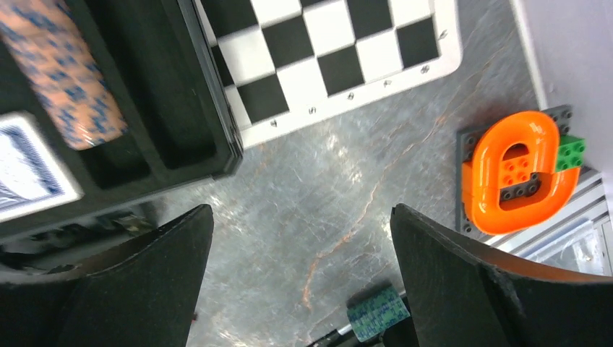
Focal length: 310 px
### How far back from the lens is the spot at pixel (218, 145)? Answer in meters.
Estimated at 0.237 meters.

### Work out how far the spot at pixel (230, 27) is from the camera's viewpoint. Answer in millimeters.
About 251 millimeters.

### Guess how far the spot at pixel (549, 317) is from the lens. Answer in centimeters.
5.4 centimeters from the camera.

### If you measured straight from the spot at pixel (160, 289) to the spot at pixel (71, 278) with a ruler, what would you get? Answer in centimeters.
They're about 3.4 centimeters apart.

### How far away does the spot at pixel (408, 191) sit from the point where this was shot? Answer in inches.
Depth: 13.6 inches.

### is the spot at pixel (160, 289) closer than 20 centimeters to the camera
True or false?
true

